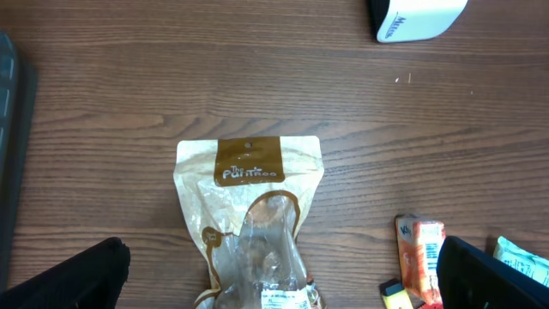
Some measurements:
1. From the camera's view, to catch the brown snack pouch @ [246, 179] before it topples sideways into the green packet @ [530, 264], put the support on its right or left side?
right
2. Which side edge of the image is the green packet @ [530, 264] not close to, left or right?
left
